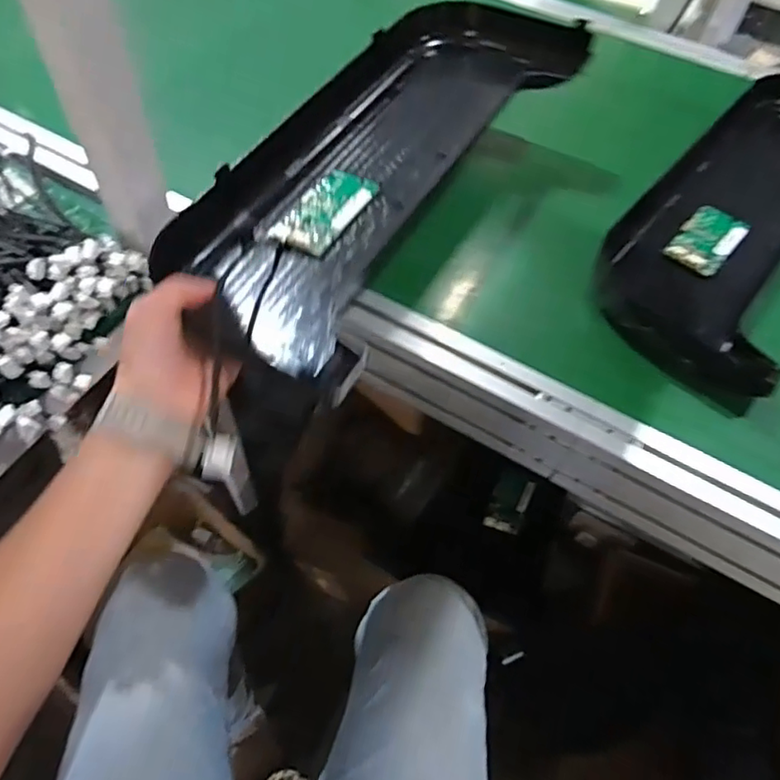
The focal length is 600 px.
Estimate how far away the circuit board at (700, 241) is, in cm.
60.1
